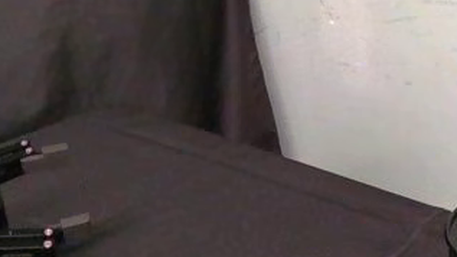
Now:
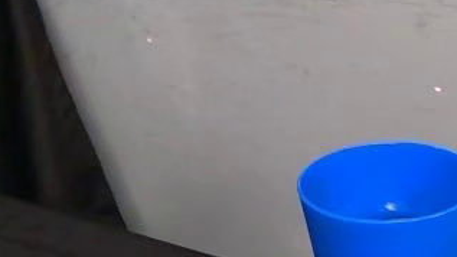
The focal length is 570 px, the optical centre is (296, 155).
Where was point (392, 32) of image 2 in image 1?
out of view
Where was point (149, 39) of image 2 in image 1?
[331, 21]
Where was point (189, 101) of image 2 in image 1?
[359, 78]
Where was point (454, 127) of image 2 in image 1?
out of view
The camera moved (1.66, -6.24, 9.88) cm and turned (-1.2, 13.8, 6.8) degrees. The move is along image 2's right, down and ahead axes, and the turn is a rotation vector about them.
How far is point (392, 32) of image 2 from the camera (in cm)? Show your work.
In image 1: out of view, so can't triangulate
Estimated depth ≈ 58.5 cm
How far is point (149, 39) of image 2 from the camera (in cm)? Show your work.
In image 1: (331, 21)
Lens distortion: small
Without the rotation = (331, 21) rotated by (1.2, -13.8, -6.8) degrees = (175, 11)
Disparity in y = 11 − 39 = -28 px
Pixels from centre = 11 − 155 = -144 px
Depth = (focal length × move down − pixels from centre × move ahead) / disparity = (570 × (-6.24) − (-144) × 9.88) / (-28) = (-3556.8 − (-1422.72)) / (-28) = -2134.08 / (-28) = 76.2 cm
